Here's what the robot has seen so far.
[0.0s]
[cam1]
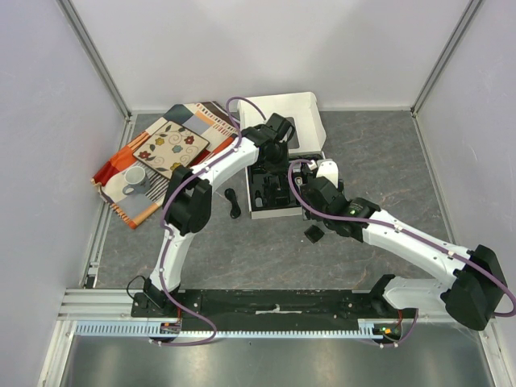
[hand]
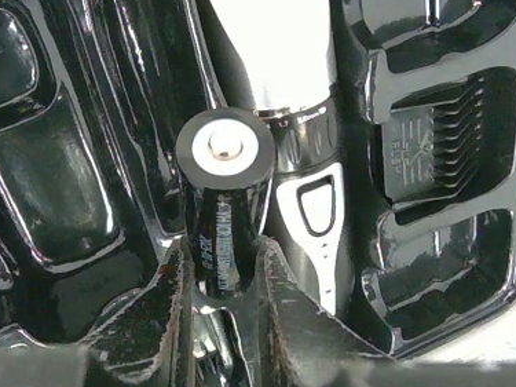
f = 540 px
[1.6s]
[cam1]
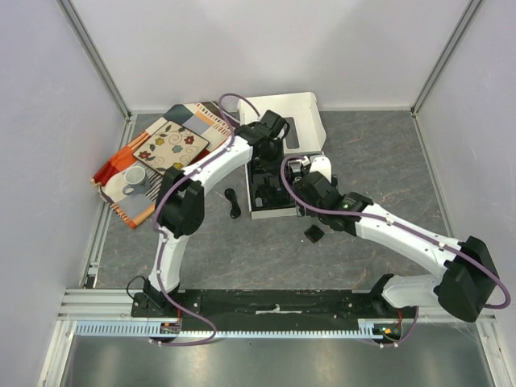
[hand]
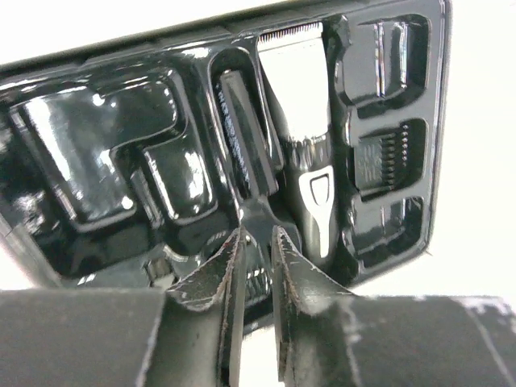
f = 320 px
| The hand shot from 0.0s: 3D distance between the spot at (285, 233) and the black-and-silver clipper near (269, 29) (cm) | 6.9 |
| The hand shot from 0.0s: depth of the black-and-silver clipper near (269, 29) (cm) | 15.1 |
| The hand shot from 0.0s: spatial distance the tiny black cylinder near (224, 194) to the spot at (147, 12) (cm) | 5.7 |
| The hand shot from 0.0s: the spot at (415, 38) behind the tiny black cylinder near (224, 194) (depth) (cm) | 7.4 |
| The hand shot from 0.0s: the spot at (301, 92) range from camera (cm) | 16.1 |
